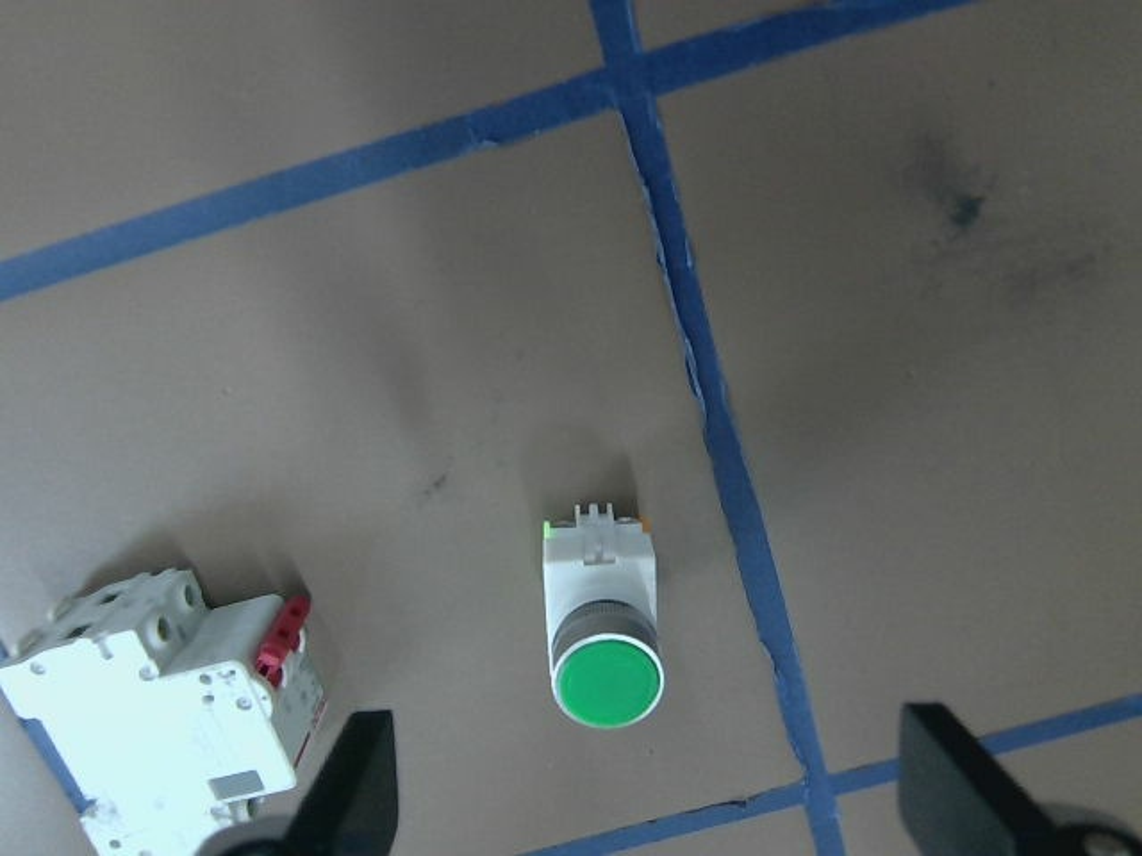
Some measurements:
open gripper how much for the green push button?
2.5cm

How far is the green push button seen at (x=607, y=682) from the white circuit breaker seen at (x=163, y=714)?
12.0cm

